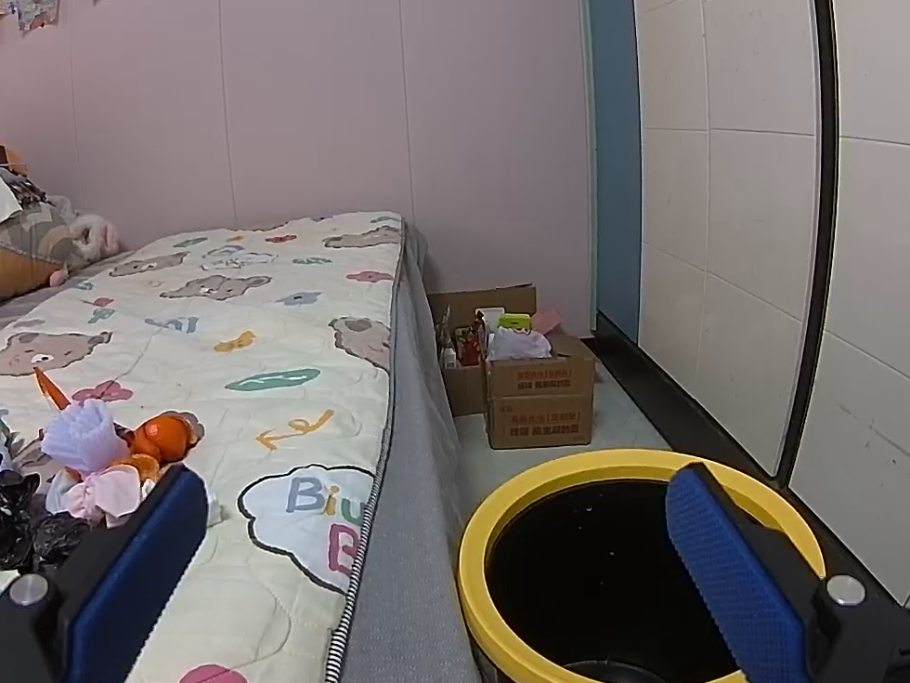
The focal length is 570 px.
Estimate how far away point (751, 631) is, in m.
0.07
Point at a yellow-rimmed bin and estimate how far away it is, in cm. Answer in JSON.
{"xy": [583, 605], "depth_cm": 50.0}
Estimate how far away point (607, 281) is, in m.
1.84
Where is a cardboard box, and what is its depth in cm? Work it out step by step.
Position in the image: (537, 404)
Opposite edges: (486, 390), (592, 390)
Span in the image = 592 - 486 = 106 px
True span: about 28.3 cm
Distance from the camera = focal length * true span / span in the image = 570 * 28.3 / 106 = 152.2 cm
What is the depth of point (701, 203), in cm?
116.9
